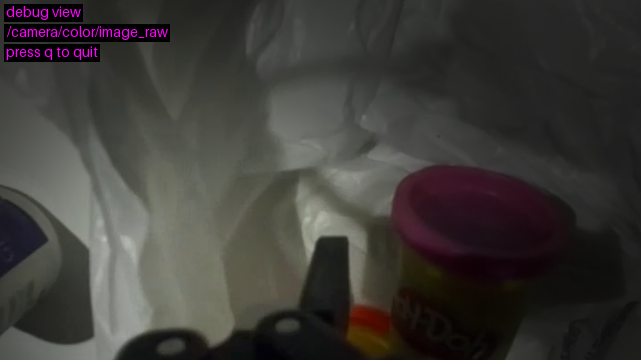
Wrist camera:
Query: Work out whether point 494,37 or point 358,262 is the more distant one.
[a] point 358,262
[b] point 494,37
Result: a
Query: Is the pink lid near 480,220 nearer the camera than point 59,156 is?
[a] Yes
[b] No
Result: a
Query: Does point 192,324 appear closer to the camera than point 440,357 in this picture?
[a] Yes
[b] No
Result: a
